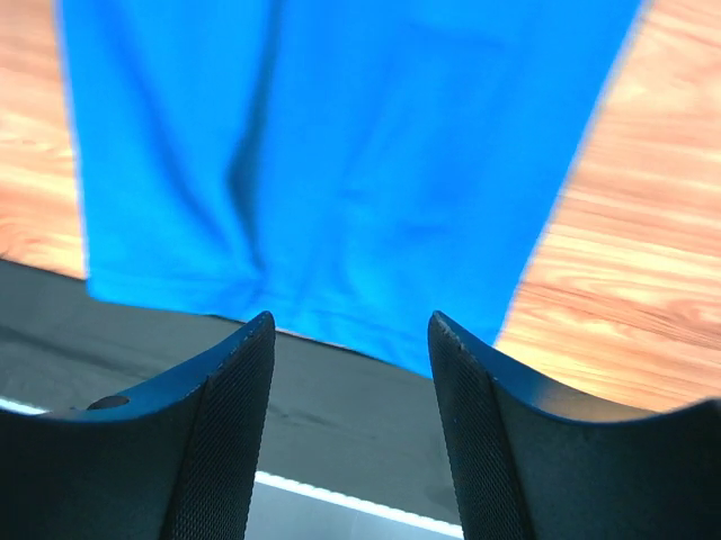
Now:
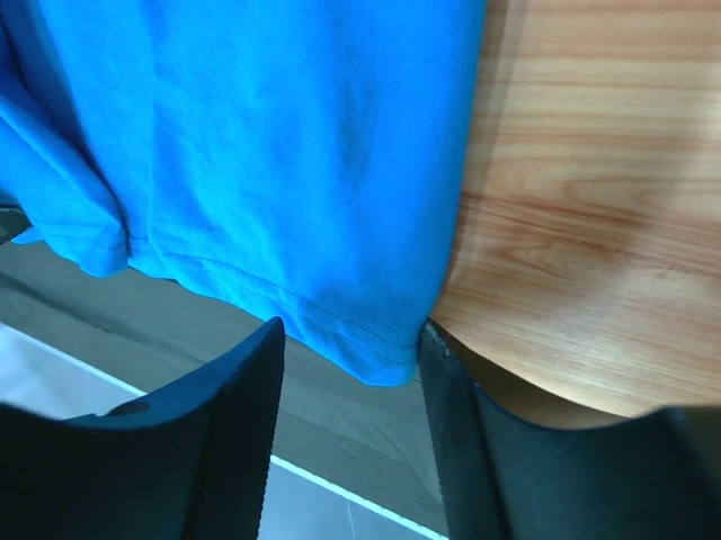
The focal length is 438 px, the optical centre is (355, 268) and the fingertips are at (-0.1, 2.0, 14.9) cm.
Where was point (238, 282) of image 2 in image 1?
[353, 329]
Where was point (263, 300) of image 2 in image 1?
[372, 340]
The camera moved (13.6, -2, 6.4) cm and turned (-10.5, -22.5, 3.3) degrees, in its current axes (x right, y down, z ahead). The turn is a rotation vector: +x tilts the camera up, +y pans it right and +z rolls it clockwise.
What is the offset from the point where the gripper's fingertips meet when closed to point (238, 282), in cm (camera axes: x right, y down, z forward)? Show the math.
In image 1: (353, 329)
Lens distortion: small
Corrected for the turn = (353, 329) rotated by (10.5, 22.5, -3.3) degrees = (535, 244)
Parallax in x = 535 - 238 = 297 px
Pixels from centre = 535 - 355 = 180 px
Depth = (focal length * move right - pixels from centre * move ahead) / parallax = (438 * 13.6 - 180 * 6.4) / 297 = (5956.8 - 1152) / 297 = 4804.8 / 297 = 16.2 cm
Right of the camera = (x - centre x) * depth / focal length = (238 - 355) * 16.2 / 438 = -4.3 cm
Down from the camera = (y - centre y) * depth / focal length = (282 - 268) * 16.2 / 438 = 0.5 cm
From the fingertips = (right, down, depth) - fingertips = (-4.3, 0.5, 16.2) - (-0.1, 2.0, 14.9) = (-4.2, -1.5, 1.3) cm
Would closing now pinch that exact spot? no
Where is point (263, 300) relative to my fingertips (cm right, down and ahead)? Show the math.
In image 1: (372, 340)
Lens distortion: small
Corrected for the turn = (372, 340) rotated by (10.5, 22.5, -3.3) degrees = (558, 255)
Parallax in x = 558 - 263 = 295 px
Pixels from centre = 558 - 355 = 203 px
Depth = (focal length * move right - pixels from centre * move ahead) / parallax = (438 * 13.6 - 203 * 6.4) / 295 = (5956.8 - 1299.2) / 295 = 4657.6 / 295 = 15.8 cm
Right of the camera = (x - centre x) * depth / focal length = (263 - 355) * 15.8 / 438 = -3.3 cm
Down from the camera = (y - centre y) * depth / focal length = (300 - 268) * 15.8 / 438 = 1.2 cm
From the fingertips = (right, down, depth) - fingertips = (-3.3, 1.2, 15.8) - (-0.1, 2.0, 14.9) = (-3.2, -0.8, 0.9) cm
Would closing now pinch that exact spot? maybe
